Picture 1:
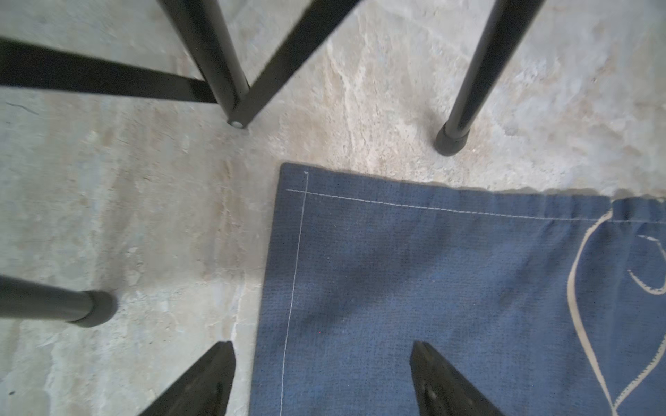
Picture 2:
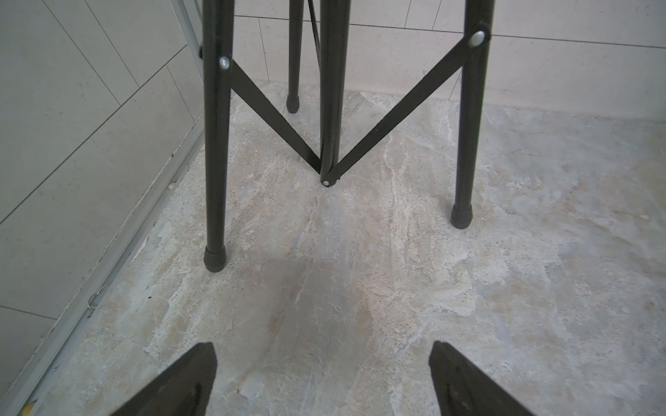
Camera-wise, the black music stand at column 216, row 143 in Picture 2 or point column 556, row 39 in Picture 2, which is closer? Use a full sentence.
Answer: Comparing the black music stand at column 216, row 143 in Picture 2 and point column 556, row 39 in Picture 2, the smaller distance from the camera belongs to the black music stand at column 216, row 143 in Picture 2.
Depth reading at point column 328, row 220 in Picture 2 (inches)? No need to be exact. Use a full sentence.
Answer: The z-distance from the camera to point column 328, row 220 in Picture 2 is 9 inches.
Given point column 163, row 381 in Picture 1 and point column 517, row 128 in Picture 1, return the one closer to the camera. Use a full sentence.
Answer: Of point column 163, row 381 in Picture 1 and point column 517, row 128 in Picture 1, the lower depth value goes to point column 163, row 381 in Picture 1.
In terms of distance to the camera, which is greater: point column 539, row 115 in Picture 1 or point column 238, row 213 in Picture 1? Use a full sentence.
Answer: Of the two, point column 539, row 115 in Picture 1 and point column 238, row 213 in Picture 1, the farther is point column 539, row 115 in Picture 1.
